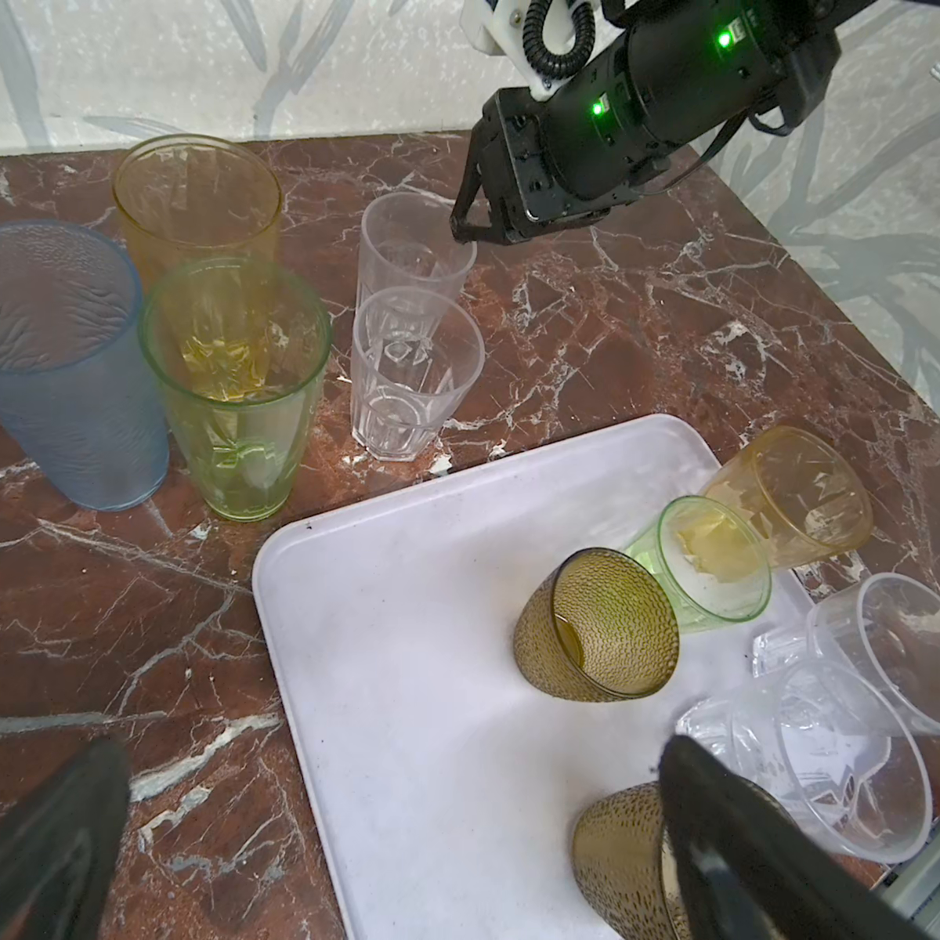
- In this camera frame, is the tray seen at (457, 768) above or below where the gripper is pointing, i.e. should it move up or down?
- Down
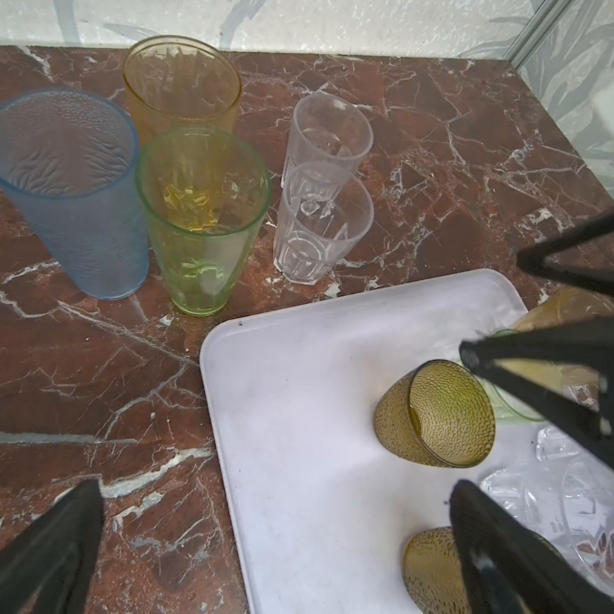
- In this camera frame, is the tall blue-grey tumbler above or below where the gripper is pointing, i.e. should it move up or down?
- Up
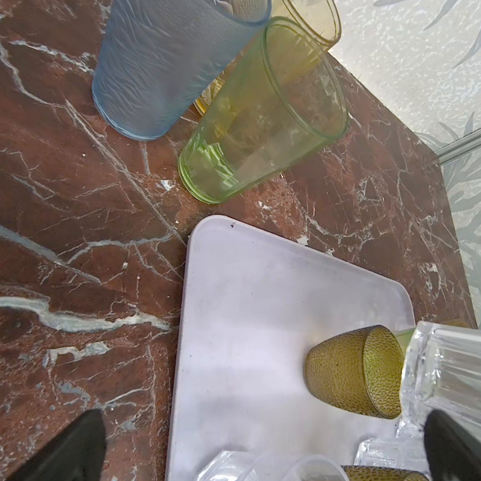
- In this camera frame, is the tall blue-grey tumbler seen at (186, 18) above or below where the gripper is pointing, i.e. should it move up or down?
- Up
